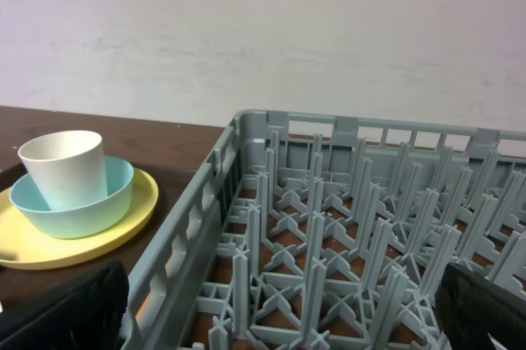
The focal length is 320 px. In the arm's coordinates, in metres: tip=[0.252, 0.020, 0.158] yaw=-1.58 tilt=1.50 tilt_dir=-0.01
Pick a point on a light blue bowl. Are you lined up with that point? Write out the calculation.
Light blue bowl: at (82, 222)
Where the gripper would land if it went straight down: below the picture
Error right in the picture ~ -0.201 m
Error up in the picture ~ 0.187 m
Picture right, in the arm's axes = (cos(yaw), sin(yaw)) = (cos(-1.58), sin(-1.58)) = (-0.009, -1.000)
Picture up, in the arm's axes = (-sin(yaw), cos(yaw)) = (1.000, -0.009)
Move = error right * picture right + error up * picture up = -0.201 * (-0.009, -1.000) + 0.187 * (1.000, -0.009) = (0.189, 0.199) m
Goal = tip + move = (0.252, 0.020) + (0.189, 0.199) = (0.441, 0.219) m
Distance to move = sqrt(0.189**2 + 0.199**2) = 0.274 m
Lined up (within 0.02 m)? 0.274 >= 0.02, so no
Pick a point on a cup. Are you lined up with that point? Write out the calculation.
Cup: at (62, 176)
Where the gripper would land if it went straight down: below the picture
Error right in the picture ~ -0.215 m
Error up in the picture ~ 0.202 m
Picture right, in the arm's axes = (cos(yaw), sin(yaw)) = (cos(-1.58), sin(-1.58)) = (-0.009, -1.000)
Picture up, in the arm's axes = (-sin(yaw), cos(yaw)) = (1.000, -0.009)
Move = error right * picture right + error up * picture up = -0.215 * (-0.009, -1.000) + 0.202 * (1.000, -0.009) = (0.204, 0.213) m
Goal = tip + move = (0.252, 0.020) + (0.204, 0.213) = (0.456, 0.233) m
Distance to move = sqrt(0.204**2 + 0.213**2) = 0.295 m
Lined up (within 0.02 m)? 0.295 >= 0.02, so no
